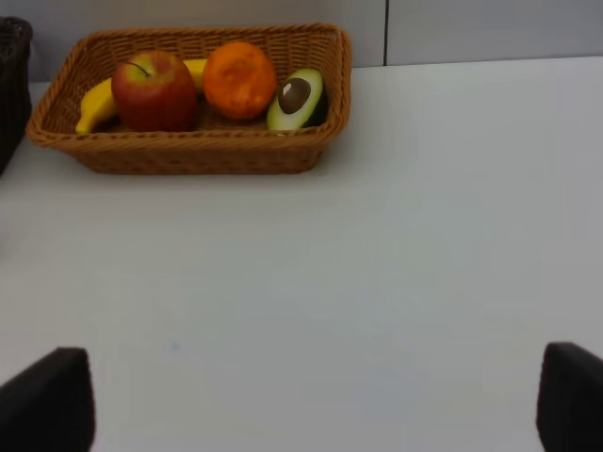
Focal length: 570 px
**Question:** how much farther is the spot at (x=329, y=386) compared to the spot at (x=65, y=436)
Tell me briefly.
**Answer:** The difference in camera distance, the spot at (x=329, y=386) minus the spot at (x=65, y=436), is 0.294 meters.

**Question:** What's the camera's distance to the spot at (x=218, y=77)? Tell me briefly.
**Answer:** The estimated depth of the spot at (x=218, y=77) from the camera is 0.549 meters.

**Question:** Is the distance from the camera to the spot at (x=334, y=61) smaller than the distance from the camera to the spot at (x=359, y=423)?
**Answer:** Nope.

